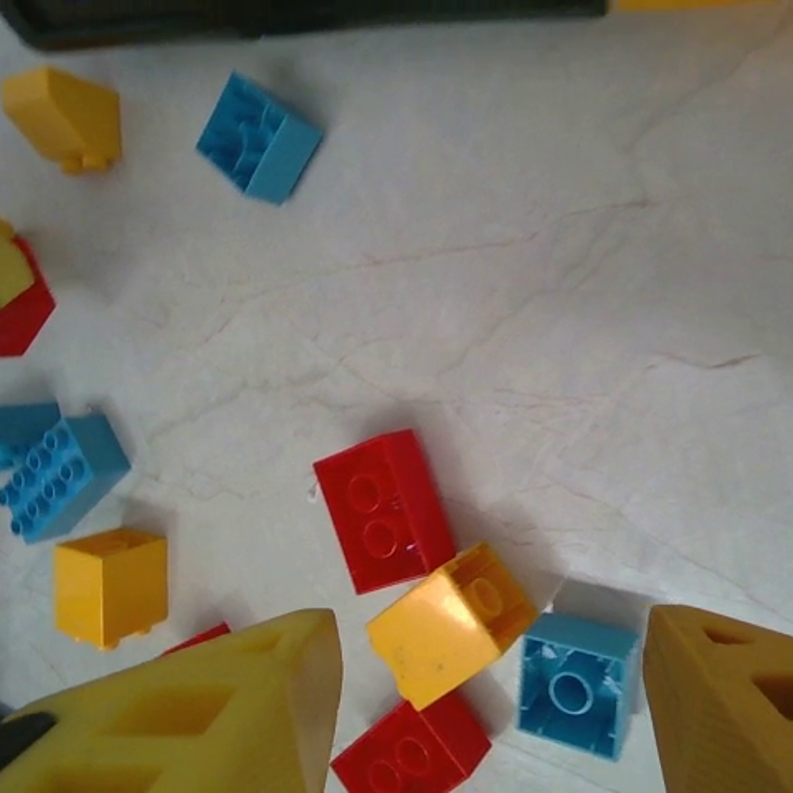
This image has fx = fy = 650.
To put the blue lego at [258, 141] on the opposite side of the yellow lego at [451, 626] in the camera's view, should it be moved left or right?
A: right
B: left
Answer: A
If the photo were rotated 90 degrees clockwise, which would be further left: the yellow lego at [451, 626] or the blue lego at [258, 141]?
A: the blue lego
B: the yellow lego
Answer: B
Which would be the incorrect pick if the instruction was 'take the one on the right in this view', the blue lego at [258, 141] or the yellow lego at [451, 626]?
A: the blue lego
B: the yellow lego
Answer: A
